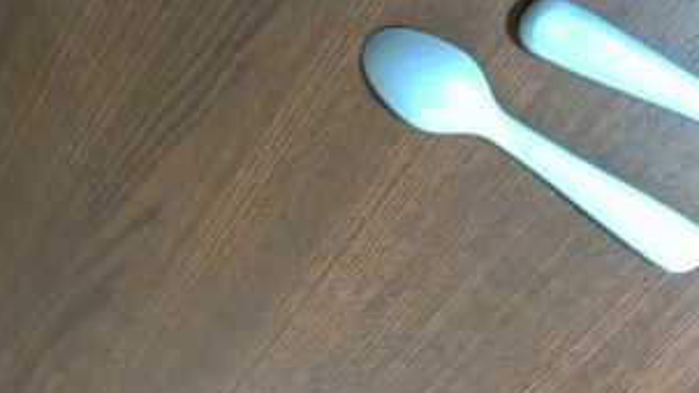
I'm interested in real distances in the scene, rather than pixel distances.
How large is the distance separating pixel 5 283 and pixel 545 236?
24.0 cm

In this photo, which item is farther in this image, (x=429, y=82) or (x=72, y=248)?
(x=72, y=248)

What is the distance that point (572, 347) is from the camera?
13.11 inches

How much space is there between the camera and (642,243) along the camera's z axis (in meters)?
0.308

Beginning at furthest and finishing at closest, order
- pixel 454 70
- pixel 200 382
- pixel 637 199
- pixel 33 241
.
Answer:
1. pixel 200 382
2. pixel 33 241
3. pixel 637 199
4. pixel 454 70

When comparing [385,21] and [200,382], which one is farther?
[200,382]

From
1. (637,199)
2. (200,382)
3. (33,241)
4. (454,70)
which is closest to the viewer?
(454,70)

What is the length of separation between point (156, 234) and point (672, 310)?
222 mm

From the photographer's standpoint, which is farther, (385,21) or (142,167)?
(142,167)

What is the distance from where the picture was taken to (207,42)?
0.962ft

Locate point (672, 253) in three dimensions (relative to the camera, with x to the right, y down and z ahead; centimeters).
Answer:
(12.9, 2.3, 30.8)

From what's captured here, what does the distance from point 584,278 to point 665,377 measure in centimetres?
6.1

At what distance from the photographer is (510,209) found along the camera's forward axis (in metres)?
0.312

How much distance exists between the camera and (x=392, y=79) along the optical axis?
0.944ft

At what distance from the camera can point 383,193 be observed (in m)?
0.312

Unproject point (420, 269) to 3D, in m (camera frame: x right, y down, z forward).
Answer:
(0.030, 0.031, 0.323)

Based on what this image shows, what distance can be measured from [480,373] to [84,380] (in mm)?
185

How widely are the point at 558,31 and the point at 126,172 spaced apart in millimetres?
182

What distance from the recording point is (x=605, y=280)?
1.053ft

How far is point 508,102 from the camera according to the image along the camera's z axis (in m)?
0.296

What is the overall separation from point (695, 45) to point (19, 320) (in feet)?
1.017

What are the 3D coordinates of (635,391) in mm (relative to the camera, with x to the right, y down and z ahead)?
(125, 86, 339)

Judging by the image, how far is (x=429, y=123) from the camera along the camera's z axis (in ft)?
0.955
